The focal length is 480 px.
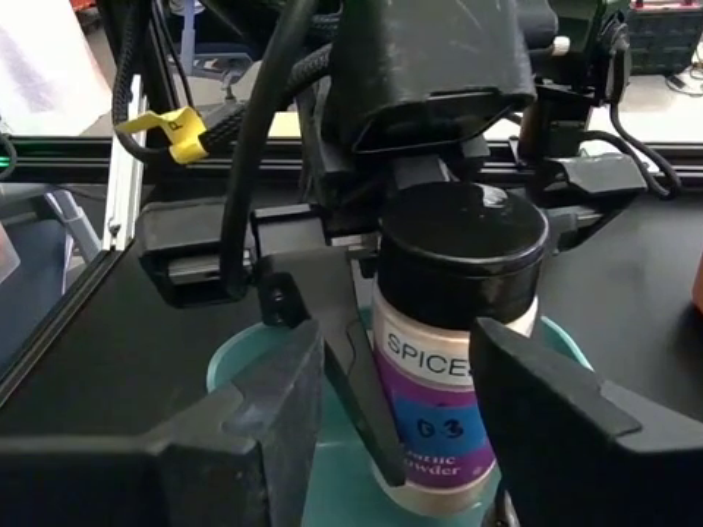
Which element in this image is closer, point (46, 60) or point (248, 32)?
point (248, 32)

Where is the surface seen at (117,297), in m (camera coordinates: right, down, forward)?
(-0.167, 0.025, 0.339)

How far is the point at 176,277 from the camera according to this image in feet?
0.508

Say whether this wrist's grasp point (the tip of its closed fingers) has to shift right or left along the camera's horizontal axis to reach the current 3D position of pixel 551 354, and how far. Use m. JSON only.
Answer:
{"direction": "right", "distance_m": 0.026}

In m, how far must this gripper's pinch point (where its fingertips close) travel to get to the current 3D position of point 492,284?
0.030

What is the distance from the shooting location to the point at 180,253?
0.150m

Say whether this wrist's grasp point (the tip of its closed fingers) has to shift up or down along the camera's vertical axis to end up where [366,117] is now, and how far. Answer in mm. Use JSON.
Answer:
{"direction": "up", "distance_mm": 58}

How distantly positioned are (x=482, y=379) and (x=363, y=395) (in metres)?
0.052

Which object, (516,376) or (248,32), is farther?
(248,32)

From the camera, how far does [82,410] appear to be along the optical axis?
0.266 metres

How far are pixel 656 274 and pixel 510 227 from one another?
26.6 centimetres

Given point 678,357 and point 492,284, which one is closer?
point 492,284

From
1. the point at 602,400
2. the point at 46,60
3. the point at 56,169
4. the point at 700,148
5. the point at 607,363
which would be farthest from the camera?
the point at 46,60

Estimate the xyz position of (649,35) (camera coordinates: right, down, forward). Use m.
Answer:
(1.823, -1.391, 2.905)

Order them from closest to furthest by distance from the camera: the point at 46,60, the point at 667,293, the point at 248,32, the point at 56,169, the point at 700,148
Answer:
the point at 248,32 < the point at 667,293 < the point at 700,148 < the point at 56,169 < the point at 46,60

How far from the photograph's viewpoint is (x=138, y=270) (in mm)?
364

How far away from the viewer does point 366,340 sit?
14.8 centimetres

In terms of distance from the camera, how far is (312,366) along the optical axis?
8.9 cm

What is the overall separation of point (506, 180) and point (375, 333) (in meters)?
0.338

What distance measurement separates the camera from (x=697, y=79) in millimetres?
2864

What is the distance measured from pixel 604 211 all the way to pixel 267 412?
0.180 m

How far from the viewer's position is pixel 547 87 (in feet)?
1.280

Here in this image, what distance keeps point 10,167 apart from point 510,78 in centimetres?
55.0

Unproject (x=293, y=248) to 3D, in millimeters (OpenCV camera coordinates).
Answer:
(-19, -5, 155)

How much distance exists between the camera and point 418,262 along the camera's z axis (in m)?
0.121

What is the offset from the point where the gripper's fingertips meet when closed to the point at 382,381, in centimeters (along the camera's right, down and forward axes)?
(0.0, 1.7, 3.7)
